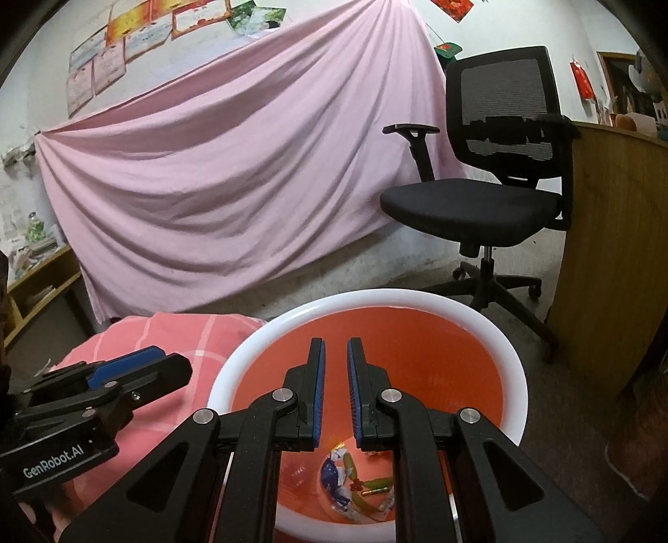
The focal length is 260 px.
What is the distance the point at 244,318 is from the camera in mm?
353

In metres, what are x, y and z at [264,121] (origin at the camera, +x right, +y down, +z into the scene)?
(-0.246, -0.579, 0.800)

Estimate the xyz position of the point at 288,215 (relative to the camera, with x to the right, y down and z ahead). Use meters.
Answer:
(-0.162, -0.238, 0.945)

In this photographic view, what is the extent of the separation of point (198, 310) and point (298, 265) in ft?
1.587

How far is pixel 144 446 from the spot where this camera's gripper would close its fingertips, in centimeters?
17.9

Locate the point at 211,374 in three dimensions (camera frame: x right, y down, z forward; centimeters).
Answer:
(-12.0, 9.6, 22.4)

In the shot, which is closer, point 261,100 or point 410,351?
point 410,351

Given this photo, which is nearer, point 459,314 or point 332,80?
point 459,314

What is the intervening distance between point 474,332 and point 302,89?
982mm

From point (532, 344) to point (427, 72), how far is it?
116.4cm

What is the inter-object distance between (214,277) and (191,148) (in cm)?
51.8

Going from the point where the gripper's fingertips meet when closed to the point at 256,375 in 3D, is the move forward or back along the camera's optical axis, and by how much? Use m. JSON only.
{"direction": "forward", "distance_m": 0.118}

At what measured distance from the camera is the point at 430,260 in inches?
48.35

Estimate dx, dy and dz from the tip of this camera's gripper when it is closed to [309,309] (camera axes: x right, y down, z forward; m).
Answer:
(-0.028, 0.002, 0.180)

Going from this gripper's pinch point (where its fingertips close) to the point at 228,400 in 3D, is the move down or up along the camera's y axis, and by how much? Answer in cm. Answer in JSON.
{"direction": "down", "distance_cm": 7.4}

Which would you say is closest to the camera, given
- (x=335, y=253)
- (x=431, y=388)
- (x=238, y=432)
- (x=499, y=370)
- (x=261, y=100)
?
(x=238, y=432)

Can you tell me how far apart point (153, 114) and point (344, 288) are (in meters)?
1.153

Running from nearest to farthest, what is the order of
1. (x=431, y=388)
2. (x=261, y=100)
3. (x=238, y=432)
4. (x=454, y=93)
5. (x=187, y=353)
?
(x=238, y=432) → (x=187, y=353) → (x=431, y=388) → (x=454, y=93) → (x=261, y=100)

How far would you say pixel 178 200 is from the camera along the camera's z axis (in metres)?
0.799

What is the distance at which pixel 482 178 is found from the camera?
36.84 inches

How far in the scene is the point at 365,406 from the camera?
0.252 ft

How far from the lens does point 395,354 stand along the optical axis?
0.306m

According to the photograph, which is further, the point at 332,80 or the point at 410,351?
the point at 332,80

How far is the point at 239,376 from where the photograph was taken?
0.231m

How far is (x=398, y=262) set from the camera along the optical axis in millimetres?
1201

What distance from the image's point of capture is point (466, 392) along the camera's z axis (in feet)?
0.708

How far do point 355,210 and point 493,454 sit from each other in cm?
99.0
